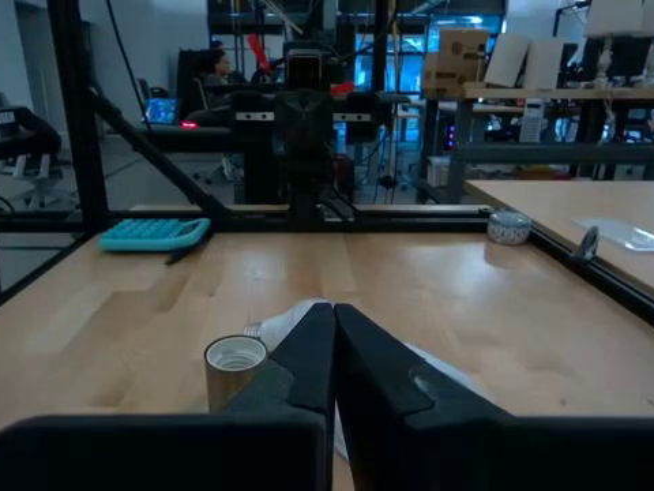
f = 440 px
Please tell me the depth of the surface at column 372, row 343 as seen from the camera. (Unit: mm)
84 millimetres
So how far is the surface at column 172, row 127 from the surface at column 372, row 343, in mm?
1115 millimetres
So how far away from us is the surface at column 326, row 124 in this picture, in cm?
54.2 centimetres
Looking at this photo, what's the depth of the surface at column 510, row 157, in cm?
281.4 centimetres
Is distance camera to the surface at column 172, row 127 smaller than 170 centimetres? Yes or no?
yes
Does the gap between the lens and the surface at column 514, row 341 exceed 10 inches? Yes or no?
yes
